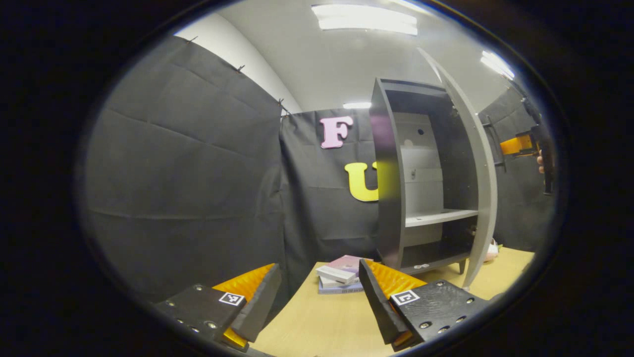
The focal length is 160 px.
Q: How far does the camera sit from the spot at (409, 118)? Give it in centimeters. Leave out the unit.
A: 71.7
Q: Along the viewing direction, how far away is the spot at (332, 129)? Give it in centimeters. Leave out the unit.
A: 119.8
Q: Which of the spot at (303, 216) and the spot at (303, 77) is at the front, depth-wise?
A: spot at (303, 216)
Q: Less than 81 cm from the camera: is that where the spot at (267, 101) is?
A: No.
Q: depth from camera for the spot at (289, 155)
Give it in centimeters. Leave out the unit.
A: 113.9
